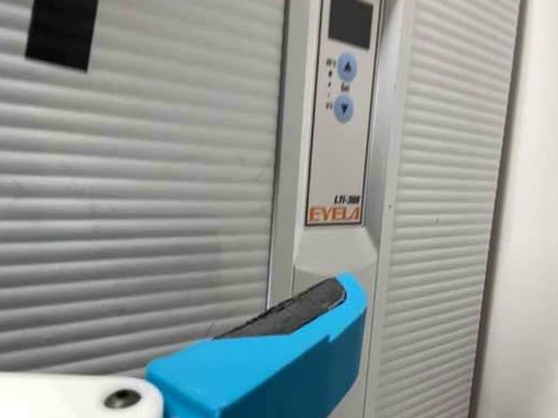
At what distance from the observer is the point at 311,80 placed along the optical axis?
0.147m

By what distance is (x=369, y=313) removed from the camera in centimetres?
16.7

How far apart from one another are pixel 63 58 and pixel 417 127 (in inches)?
4.39

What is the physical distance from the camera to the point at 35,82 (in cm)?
10.8

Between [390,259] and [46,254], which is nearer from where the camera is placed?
[46,254]

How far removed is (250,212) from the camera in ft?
0.461

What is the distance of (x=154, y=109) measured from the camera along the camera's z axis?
0.123 m

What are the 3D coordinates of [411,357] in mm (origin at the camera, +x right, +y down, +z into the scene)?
(49, 55, 180)

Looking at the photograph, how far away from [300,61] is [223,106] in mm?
27

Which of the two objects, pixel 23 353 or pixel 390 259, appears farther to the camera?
pixel 390 259

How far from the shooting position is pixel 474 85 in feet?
0.591

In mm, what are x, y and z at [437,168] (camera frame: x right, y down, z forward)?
(56, -14, 175)

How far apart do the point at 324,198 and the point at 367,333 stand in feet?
0.166

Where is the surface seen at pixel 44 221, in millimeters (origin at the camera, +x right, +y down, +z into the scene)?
(-54, 3, 113)

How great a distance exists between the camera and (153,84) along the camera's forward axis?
0.122 m

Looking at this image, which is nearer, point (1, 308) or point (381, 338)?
point (1, 308)

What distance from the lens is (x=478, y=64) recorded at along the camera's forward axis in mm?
180

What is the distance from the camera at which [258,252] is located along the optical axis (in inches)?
5.64

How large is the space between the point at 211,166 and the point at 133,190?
0.022m

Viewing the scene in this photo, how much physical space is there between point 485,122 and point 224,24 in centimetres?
10.7

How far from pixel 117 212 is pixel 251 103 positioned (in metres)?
0.047
